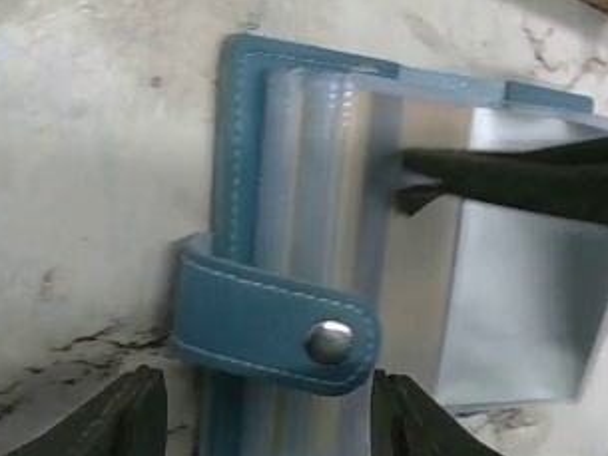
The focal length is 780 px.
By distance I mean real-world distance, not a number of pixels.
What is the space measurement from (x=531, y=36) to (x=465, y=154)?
10.1 cm

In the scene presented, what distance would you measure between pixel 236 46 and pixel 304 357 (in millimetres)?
65

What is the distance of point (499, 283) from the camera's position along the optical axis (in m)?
0.233

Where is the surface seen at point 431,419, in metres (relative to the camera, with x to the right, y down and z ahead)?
(0.019, 0.028, 0.114)

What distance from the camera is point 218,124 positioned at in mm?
166

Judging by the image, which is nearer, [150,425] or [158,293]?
[150,425]

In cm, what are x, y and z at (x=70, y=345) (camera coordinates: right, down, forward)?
(-4.5, 2.3, 14.9)

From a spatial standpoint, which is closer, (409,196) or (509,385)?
(409,196)

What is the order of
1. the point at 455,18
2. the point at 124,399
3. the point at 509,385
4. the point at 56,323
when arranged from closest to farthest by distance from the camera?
1. the point at 124,399
2. the point at 56,323
3. the point at 455,18
4. the point at 509,385

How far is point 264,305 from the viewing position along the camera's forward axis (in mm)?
151

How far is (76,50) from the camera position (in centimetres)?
14.0

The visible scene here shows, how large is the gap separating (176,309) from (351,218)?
0.149ft

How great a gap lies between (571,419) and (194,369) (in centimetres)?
23.0

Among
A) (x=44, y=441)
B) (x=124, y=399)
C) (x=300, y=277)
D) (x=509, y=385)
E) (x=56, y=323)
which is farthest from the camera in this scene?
(x=509, y=385)

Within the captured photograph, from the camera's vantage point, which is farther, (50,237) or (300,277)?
(300,277)

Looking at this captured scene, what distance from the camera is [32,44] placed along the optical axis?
134mm

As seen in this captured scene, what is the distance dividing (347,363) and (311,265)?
0.027m

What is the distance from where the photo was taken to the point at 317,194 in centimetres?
16.9

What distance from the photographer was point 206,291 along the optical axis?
0.152 metres

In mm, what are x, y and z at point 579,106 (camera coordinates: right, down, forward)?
(95, -41, 273)

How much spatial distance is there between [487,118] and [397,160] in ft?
0.134

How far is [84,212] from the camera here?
0.147 metres

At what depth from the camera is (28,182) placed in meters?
0.138
